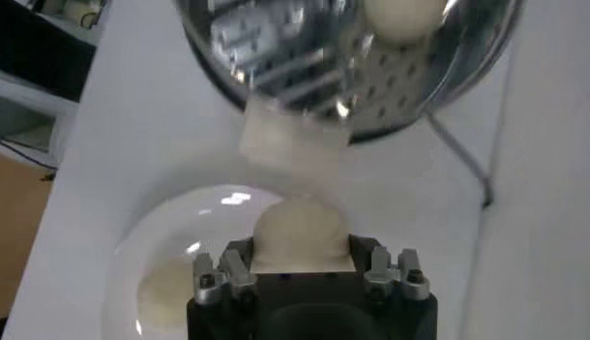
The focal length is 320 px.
> How far is pixel (20, 318) from me, looking through this camera, in mm?
390 millimeters
> Distance of pixel (454, 116) from camera < 250 millimeters? Reply YES or NO.
NO
> between pixel (46, 181) and pixel (103, 91) which is further from camera
Pixel (46, 181)
> Report the point-to-point distance between pixel (46, 181) and pixel (95, 119). Report lengths in mm.
887 millimeters
> Q: distance between pixel (20, 318) and pixel (454, 116), in mm?
641 millimeters
> what is distance of pixel (95, 119) to the camera
Report lengths in mm.
419 millimeters
> What's the depth to pixel (205, 238), in mm?
418 millimeters
> depth from camera for pixel (126, 315)
Report lengths in mm.
393 millimeters
